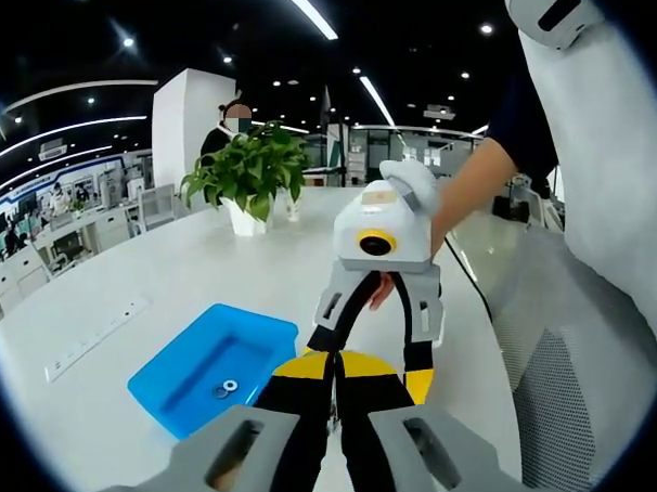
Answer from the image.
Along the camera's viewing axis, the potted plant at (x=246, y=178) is fifty-six centimetres out.
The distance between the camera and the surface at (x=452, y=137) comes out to four hundred seventy-three centimetres.
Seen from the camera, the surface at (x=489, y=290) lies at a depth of thirty-three centimetres.
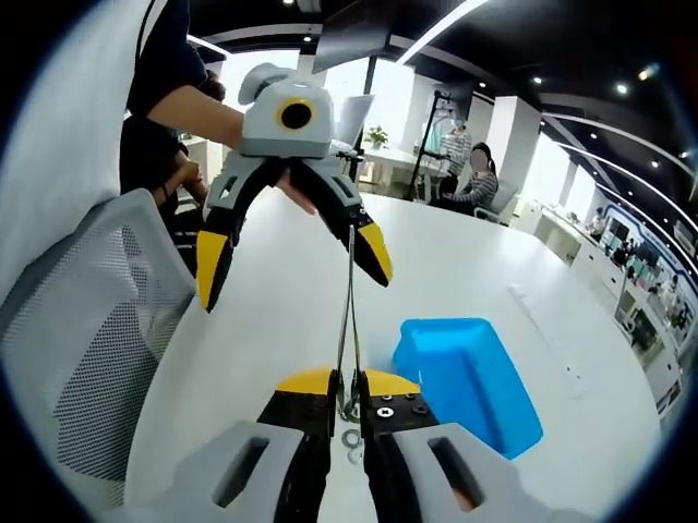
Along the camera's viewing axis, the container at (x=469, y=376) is twenty-three centimetres out.
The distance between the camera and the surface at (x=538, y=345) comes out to twenty-eight centimetres.
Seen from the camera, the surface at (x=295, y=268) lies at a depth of thirty-five centimetres.
